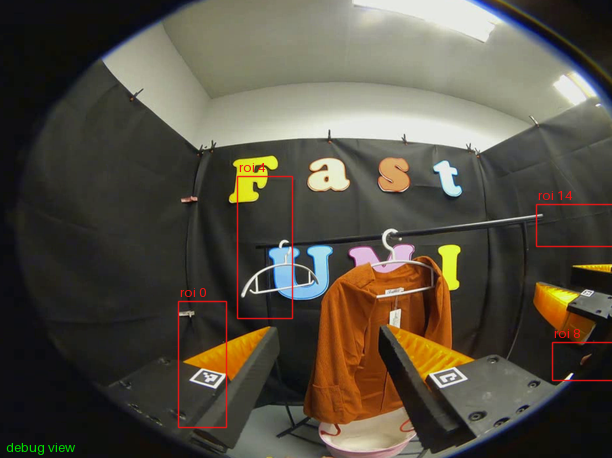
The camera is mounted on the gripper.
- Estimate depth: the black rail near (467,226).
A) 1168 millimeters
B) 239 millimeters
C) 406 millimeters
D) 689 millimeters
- C
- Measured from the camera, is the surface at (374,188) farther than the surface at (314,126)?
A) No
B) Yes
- A
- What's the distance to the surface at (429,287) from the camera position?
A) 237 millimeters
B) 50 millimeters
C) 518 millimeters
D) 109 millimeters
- C
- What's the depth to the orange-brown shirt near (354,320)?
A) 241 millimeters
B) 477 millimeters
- B
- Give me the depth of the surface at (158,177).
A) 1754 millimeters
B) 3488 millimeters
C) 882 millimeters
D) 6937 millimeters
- C
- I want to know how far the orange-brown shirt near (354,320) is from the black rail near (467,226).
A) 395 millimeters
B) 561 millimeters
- A
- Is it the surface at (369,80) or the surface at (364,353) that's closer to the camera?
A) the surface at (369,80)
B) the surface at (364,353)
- B
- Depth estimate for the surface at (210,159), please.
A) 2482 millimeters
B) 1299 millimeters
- B
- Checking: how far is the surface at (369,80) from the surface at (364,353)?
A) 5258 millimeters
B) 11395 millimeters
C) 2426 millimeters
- C
